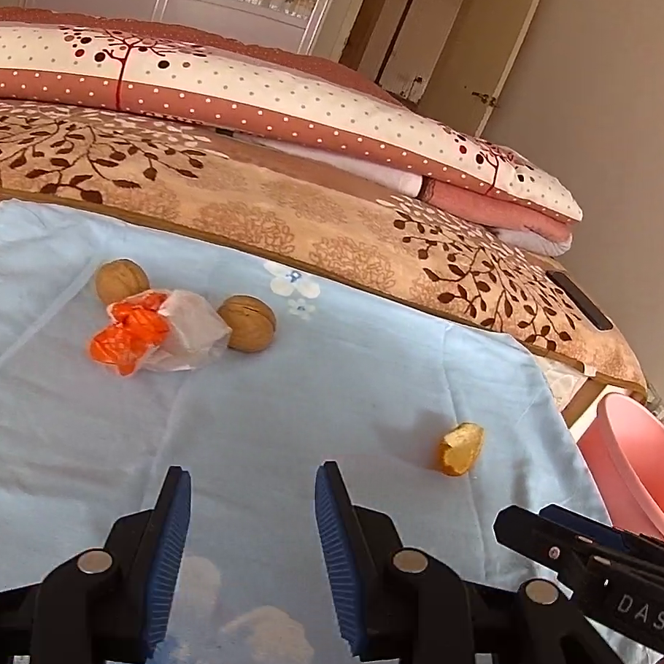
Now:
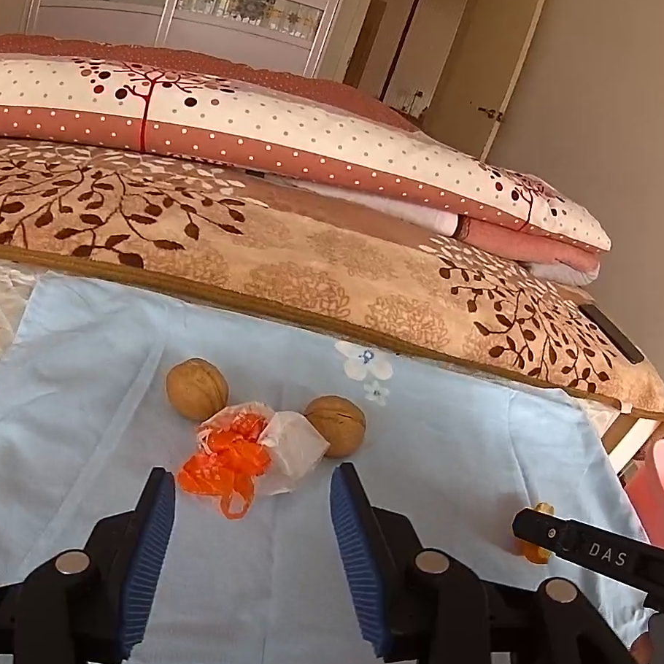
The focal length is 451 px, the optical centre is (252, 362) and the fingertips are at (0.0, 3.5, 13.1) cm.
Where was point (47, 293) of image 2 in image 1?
[6, 212]
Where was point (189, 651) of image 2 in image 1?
[69, 489]
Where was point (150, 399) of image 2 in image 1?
[82, 295]
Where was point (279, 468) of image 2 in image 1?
[177, 340]
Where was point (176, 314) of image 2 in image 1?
[118, 232]
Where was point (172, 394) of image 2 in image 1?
[99, 287]
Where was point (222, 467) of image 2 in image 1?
[122, 332]
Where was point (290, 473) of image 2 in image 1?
[188, 347]
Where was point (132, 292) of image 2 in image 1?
[82, 214]
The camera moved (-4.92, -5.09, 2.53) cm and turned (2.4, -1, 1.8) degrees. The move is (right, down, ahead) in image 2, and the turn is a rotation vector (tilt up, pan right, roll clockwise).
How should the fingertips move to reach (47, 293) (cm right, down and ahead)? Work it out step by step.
Same point in image 1: (6, 212)
Lens distortion: too large to triangulate
Depth by eye ≈ 28.0 cm
Right of the camera ≈ -13.9 cm
Down from the camera ≈ -4.7 cm
From the fingertips = (right, down, depth) − fingertips = (-13.9, -4.7, 28.0) − (0.0, 3.5, 13.1) = (-13.9, -8.2, 14.9) cm
Between the fingers? no
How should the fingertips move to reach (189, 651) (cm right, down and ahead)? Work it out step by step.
Same point in image 1: (69, 489)
Lens distortion: too large to triangulate
Depth by eye ≈ 15.4 cm
Right of the camera ≈ -2.5 cm
Down from the camera ≈ 11.7 cm
From the fingertips = (right, down, depth) − fingertips = (-2.5, 11.7, 15.4) − (0.0, 3.5, 13.1) = (-2.5, 8.2, 2.3) cm
Between the fingers? no
